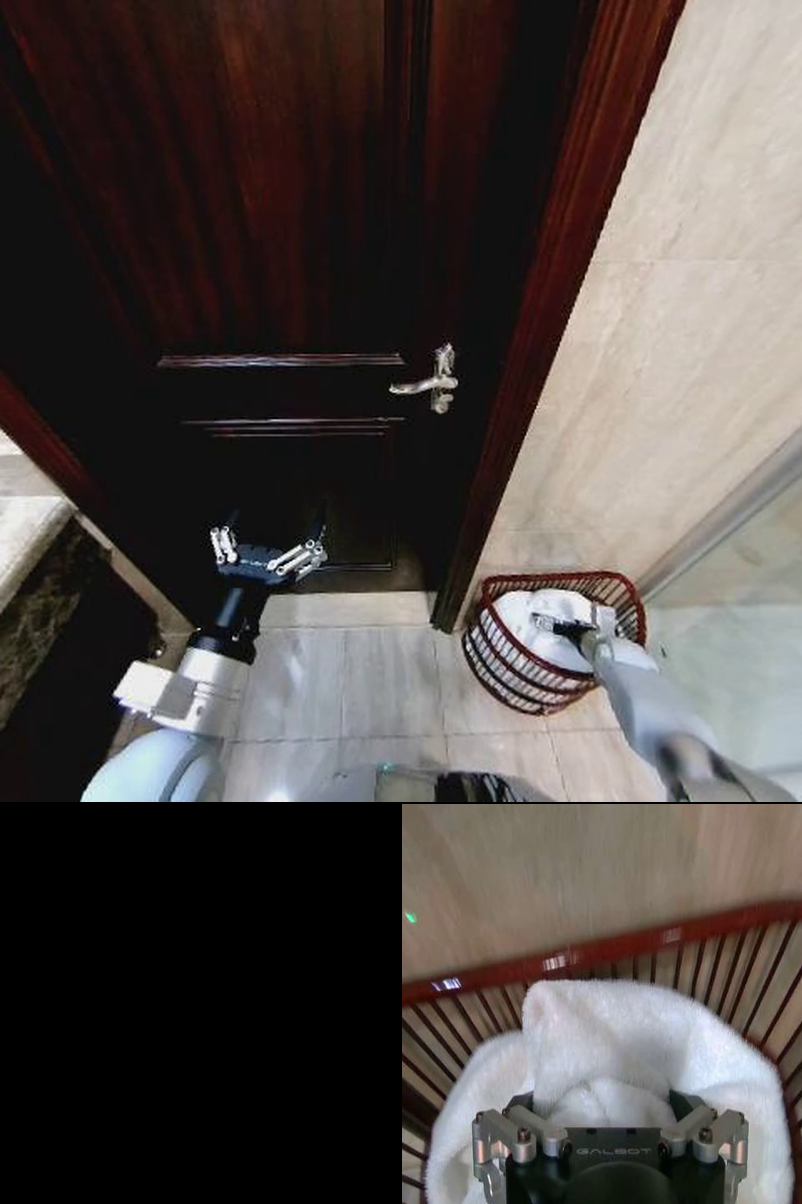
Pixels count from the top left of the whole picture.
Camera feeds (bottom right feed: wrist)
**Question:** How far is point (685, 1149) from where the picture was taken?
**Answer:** 12.9 cm

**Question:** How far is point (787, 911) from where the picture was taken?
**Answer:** 20.8 cm

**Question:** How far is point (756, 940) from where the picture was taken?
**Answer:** 22.4 cm

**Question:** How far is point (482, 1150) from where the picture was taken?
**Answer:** 14.3 cm

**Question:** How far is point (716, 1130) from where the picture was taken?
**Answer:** 14.1 cm

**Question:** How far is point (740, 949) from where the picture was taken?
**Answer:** 22.5 cm

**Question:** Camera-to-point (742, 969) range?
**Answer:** 24.3 cm

